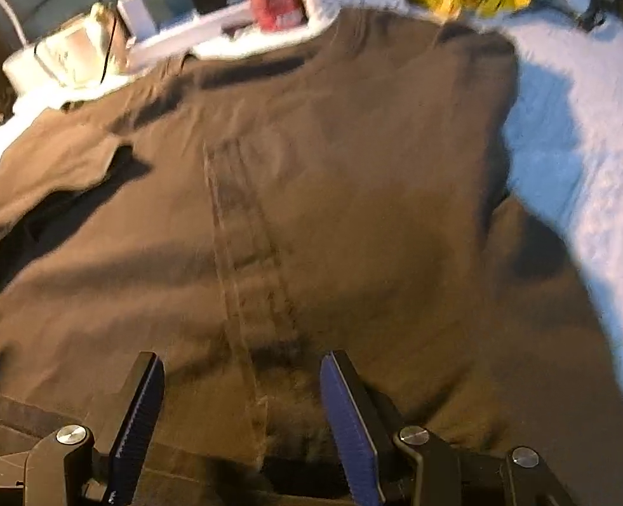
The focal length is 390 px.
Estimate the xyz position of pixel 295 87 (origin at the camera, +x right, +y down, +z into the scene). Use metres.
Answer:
(-0.008, -0.113, 0.252)

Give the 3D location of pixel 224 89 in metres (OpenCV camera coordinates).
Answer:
(-0.063, -0.126, 0.277)

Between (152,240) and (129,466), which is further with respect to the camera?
(152,240)

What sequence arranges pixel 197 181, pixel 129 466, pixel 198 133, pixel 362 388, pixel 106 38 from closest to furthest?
pixel 129 466 → pixel 362 388 → pixel 197 181 → pixel 198 133 → pixel 106 38

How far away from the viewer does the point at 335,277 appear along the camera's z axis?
0.149 metres

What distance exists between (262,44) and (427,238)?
286 mm

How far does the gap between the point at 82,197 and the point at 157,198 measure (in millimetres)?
68

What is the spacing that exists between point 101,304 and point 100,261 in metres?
0.029

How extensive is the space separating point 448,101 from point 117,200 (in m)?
0.198

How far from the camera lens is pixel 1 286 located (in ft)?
0.630

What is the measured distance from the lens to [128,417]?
0.256 ft

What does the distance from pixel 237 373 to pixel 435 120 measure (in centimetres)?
14.5

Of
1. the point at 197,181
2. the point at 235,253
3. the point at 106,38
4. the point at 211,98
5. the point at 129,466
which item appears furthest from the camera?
the point at 106,38

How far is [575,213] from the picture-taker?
150 millimetres

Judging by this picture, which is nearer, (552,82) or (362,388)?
(362,388)

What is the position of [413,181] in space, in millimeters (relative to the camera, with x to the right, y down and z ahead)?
(45, -30, 165)

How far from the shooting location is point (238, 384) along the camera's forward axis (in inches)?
5.22

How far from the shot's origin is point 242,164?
20.9 centimetres

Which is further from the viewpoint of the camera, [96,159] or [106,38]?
[106,38]

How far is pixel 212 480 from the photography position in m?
0.110

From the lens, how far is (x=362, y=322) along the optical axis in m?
0.135

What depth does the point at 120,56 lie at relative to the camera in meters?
0.362

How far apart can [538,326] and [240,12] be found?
410 millimetres
